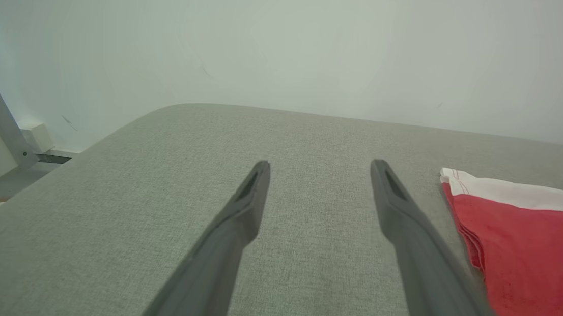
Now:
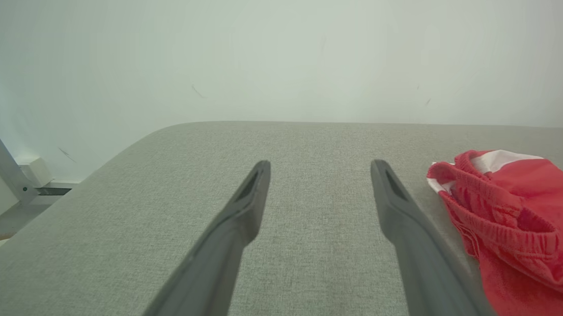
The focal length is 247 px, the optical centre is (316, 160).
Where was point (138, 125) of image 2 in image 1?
[143, 100]
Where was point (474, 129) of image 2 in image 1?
[485, 139]
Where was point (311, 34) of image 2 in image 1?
[329, 24]
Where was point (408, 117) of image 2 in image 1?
[417, 119]
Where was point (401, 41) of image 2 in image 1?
[420, 41]
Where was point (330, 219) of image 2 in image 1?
[333, 216]
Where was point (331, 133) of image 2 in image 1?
[340, 128]
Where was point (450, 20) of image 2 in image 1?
[472, 24]
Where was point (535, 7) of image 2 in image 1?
[560, 21]
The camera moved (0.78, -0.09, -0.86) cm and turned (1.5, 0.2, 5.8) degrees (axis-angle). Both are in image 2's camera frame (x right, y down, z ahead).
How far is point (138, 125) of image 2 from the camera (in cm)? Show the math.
Match in image 1: (143, 100)
Lens distortion: small
Without the rotation = (143, 100) rotated by (-1.5, -0.2, -5.8) degrees = (138, 124)
Shift in y = 124 - 125 = -1 px, too small to triangulate
Estimated depth ≈ 67.7 cm
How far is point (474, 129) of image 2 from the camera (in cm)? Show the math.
Match in image 1: (485, 139)
Lens distortion: small
Without the rotation = (485, 139) rotated by (-1.5, -0.2, -5.8) degrees = (481, 129)
Shift in x = 481 - 474 = 7 px, too small to triangulate
Estimated depth ≈ 46.4 cm
